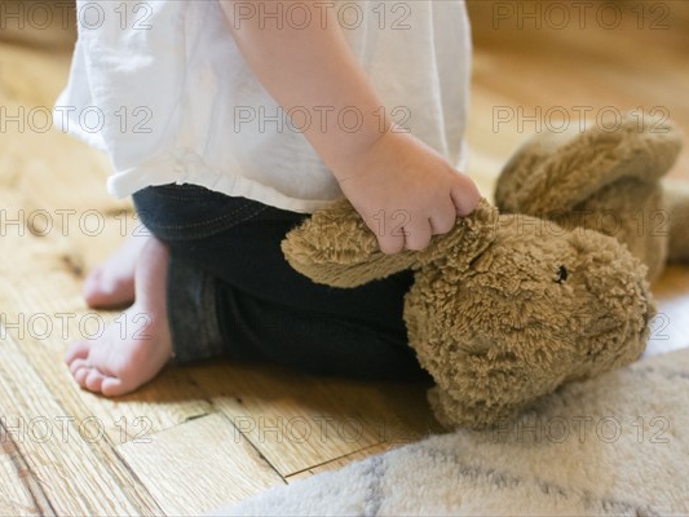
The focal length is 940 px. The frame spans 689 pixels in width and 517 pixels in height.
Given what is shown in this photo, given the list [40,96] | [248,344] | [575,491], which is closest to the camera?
[575,491]

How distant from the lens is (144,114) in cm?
67

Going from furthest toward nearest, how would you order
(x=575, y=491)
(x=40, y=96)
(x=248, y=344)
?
(x=40, y=96) > (x=248, y=344) > (x=575, y=491)

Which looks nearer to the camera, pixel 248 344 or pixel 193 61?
pixel 193 61

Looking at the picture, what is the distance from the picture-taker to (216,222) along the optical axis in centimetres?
76

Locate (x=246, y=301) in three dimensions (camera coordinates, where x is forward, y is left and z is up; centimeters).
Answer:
(80, 8, -4)

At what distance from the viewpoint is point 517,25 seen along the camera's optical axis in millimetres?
1769

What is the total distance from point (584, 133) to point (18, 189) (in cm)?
64

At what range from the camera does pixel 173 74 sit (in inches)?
26.4

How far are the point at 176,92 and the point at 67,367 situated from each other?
263 mm

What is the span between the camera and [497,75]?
1.53m

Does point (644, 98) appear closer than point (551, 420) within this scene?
No

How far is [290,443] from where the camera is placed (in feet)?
2.34

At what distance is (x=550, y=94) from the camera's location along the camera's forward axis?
1.45m

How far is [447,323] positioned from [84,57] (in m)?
0.35

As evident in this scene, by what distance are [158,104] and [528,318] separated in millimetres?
304

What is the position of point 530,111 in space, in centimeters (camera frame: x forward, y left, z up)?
(139, -28, 22)

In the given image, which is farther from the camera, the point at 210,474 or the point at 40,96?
the point at 40,96

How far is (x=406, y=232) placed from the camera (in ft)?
2.14

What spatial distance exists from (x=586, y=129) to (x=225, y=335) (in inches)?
14.2

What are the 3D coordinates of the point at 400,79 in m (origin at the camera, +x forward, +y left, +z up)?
(0.73, -0.04, 0.14)

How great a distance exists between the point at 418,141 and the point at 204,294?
0.25 m

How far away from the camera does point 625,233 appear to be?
0.81m
